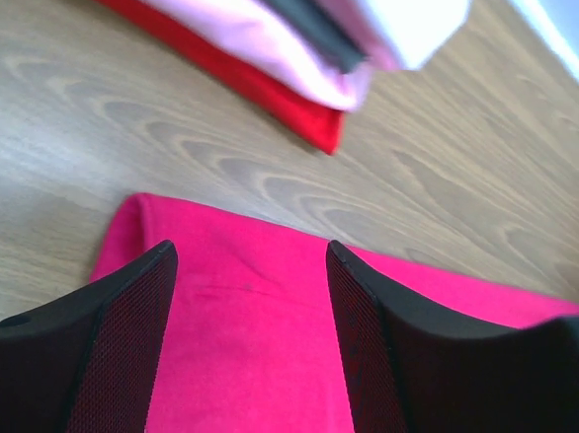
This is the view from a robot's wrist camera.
Query: Could you estimate how far the crimson cloth at pixel <250, 363> is from the fingertips of the gripper?
a: 12.1 inches
b: 5.6 inches
Result: b
